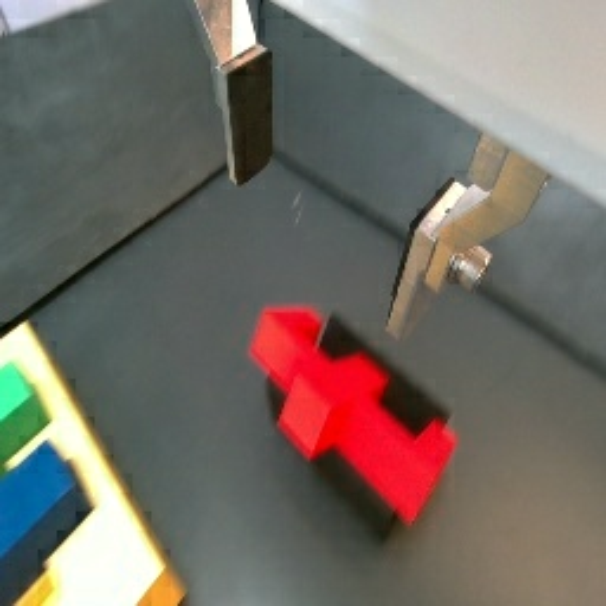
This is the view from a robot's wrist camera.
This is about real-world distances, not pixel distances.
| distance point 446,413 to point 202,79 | 18.0 inches |
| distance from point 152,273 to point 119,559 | 10.4 inches |
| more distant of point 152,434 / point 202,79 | point 202,79 |
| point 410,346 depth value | 14.4 inches |
